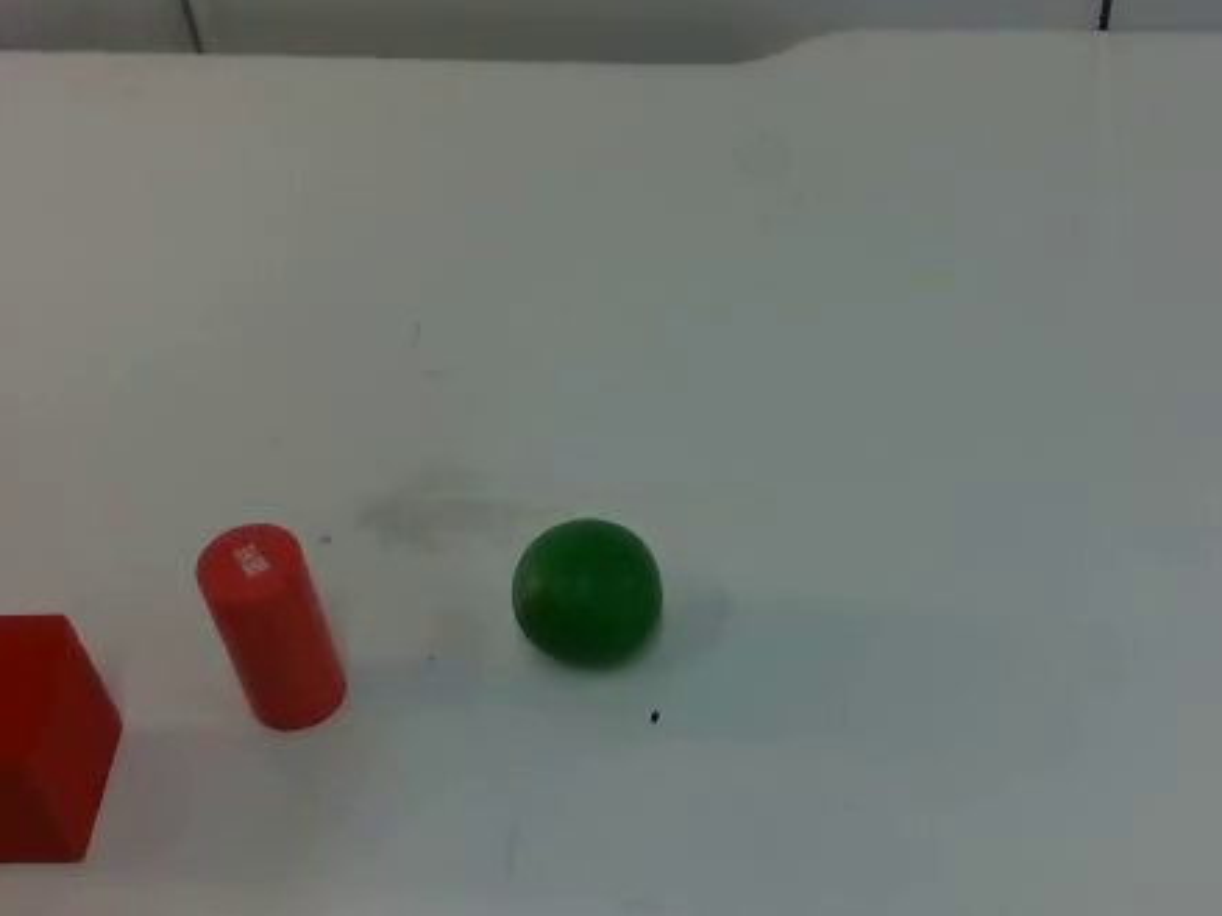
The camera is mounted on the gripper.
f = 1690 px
Suppose the robot picks up the red cylinder at (257,586), then the green ball. Which way does its hand move between the picks, right or left?

right

Suppose the red cylinder at (257,586) got nudged directly toward the green ball. Would it move to the left or right in the image?

right

